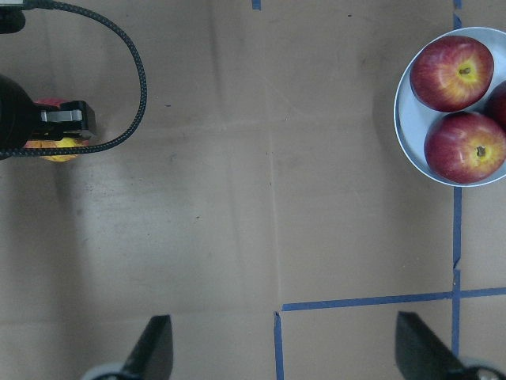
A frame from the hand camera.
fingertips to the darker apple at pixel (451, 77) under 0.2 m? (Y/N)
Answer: N
